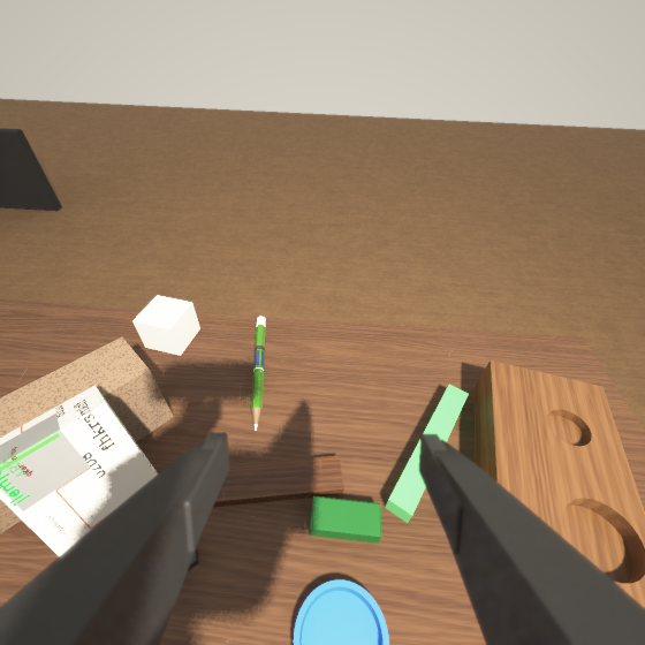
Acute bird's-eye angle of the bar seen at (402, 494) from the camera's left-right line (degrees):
55
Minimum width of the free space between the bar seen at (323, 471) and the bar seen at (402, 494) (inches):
1.3
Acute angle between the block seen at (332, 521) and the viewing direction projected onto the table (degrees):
86
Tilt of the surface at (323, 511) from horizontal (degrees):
0
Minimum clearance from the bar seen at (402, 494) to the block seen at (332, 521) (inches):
0.3
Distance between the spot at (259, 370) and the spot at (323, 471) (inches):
4.7
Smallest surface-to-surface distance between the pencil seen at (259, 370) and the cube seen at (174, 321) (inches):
2.5
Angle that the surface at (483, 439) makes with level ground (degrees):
90
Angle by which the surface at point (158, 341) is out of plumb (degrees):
0
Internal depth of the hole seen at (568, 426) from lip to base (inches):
0.3
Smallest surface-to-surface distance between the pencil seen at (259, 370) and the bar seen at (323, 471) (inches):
1.3
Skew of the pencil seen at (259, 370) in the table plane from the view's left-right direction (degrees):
85
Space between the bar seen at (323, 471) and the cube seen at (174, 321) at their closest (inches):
5.5
